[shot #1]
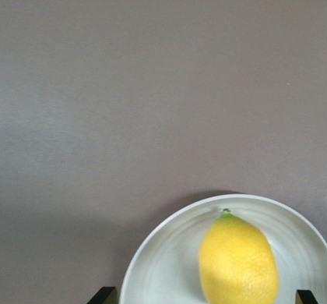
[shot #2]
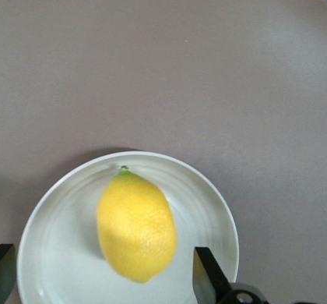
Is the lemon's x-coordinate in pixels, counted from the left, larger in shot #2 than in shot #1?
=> No
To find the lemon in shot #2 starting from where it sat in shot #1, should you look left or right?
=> Left
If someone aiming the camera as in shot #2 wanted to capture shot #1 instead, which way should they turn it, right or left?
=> Left
